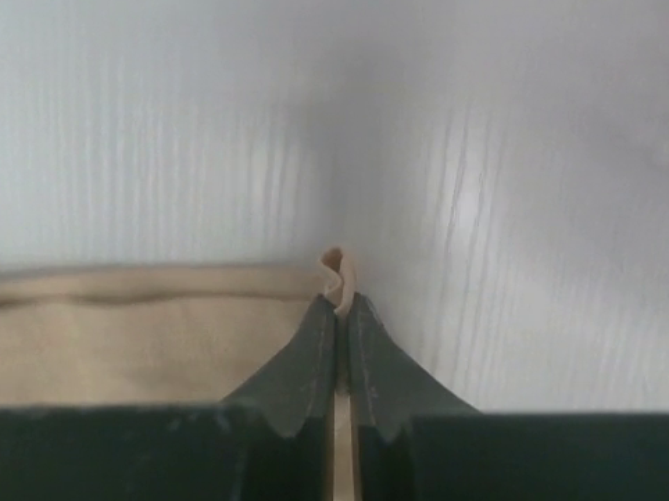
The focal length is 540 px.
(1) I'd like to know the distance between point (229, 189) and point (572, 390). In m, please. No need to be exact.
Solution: Looks like 0.13 metres.
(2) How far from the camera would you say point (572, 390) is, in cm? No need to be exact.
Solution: About 17 centimetres.
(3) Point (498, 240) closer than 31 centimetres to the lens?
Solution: yes
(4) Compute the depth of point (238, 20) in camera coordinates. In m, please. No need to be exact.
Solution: That's 0.15 metres.
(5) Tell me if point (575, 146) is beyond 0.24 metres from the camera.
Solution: no
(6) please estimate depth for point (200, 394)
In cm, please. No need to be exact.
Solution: The camera is 17 centimetres from point (200, 394).
